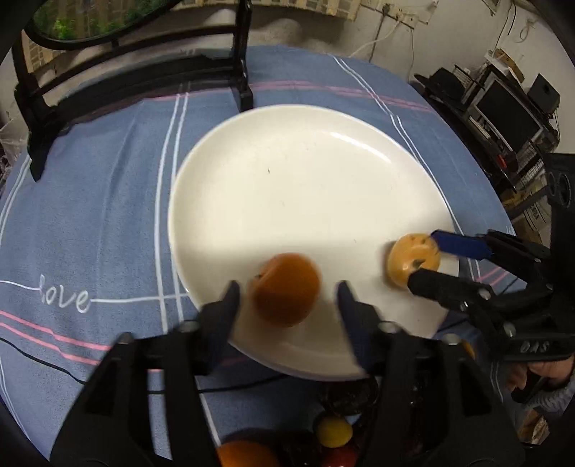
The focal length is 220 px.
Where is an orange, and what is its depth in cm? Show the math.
Location: (284, 291)
Edges: (263, 318), (309, 259)
Apparent size = sqrt((309 - 263)**2 + (318 - 259)**2) = 75 px
Real size ~ 4.3 cm
Distance from the camera = focal length * real size / apparent size = 220 * 4.3 / 75 = 12.6 cm
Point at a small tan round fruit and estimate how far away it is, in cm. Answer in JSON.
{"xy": [414, 252], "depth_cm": 14.5}
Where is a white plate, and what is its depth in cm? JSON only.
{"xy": [314, 182], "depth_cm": 20.4}
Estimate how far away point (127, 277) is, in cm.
13.6
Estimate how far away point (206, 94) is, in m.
0.264
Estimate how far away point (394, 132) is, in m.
0.270
